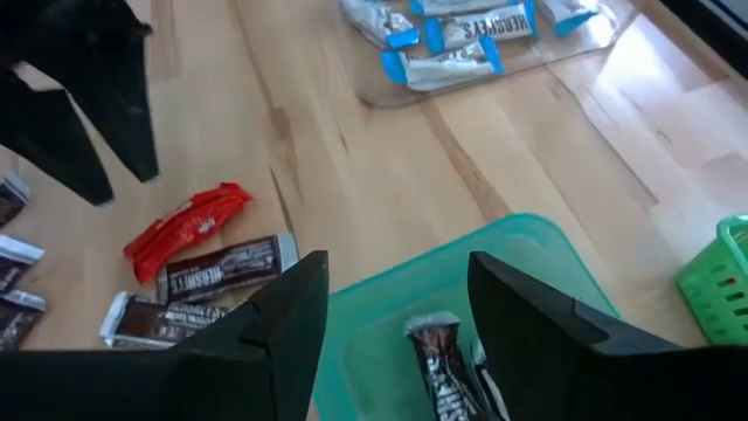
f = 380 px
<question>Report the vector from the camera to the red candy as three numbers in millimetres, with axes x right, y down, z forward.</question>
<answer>[-117, 13, 231]</answer>
